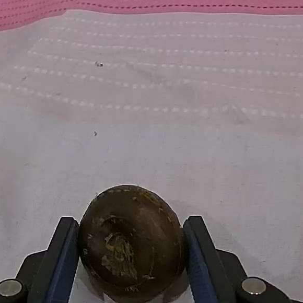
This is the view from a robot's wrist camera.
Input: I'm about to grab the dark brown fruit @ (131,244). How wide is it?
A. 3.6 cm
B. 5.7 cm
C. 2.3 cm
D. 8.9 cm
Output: A
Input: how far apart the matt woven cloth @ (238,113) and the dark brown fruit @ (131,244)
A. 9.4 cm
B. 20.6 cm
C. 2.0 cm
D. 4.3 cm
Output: A
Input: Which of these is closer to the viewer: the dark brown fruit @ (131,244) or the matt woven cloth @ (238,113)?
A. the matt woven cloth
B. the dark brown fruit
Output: B
